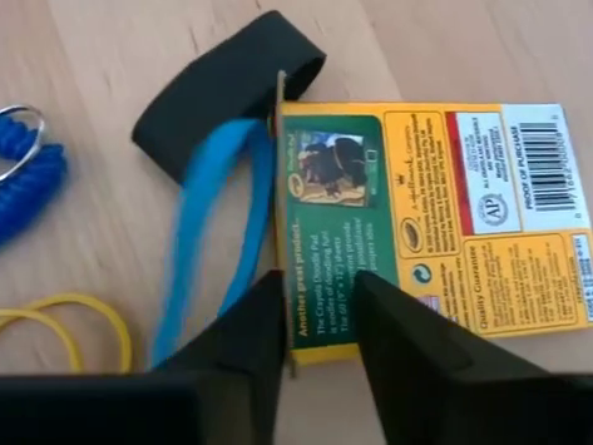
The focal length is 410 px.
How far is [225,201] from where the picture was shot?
4.54 inches

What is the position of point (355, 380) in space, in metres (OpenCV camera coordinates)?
(0.017, 0.044, 0.115)

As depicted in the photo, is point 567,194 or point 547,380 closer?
point 547,380

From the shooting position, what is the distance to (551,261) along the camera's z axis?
0.118 metres

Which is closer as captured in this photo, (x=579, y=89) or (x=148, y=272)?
(x=148, y=272)

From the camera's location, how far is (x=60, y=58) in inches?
4.42

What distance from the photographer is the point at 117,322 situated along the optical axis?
0.336ft

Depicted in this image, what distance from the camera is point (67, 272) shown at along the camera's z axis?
0.343 ft

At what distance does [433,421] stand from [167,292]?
73mm

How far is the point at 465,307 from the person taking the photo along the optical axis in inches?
4.34

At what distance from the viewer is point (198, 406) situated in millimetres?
34

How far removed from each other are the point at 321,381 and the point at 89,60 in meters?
0.112

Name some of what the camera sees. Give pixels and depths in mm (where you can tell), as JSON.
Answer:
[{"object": "black band", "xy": [225, 98]}, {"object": "light blue strip", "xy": [191, 222]}, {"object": "thin yellow rubber band", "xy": [18, 314]}, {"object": "yellow crayon box", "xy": [436, 228], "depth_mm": 112}]

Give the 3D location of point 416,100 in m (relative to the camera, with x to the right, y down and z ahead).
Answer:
(0.039, -0.040, 0.133)

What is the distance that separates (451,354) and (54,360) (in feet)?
0.309

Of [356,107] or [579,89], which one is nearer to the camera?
[356,107]

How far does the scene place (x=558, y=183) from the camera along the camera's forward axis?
122 mm
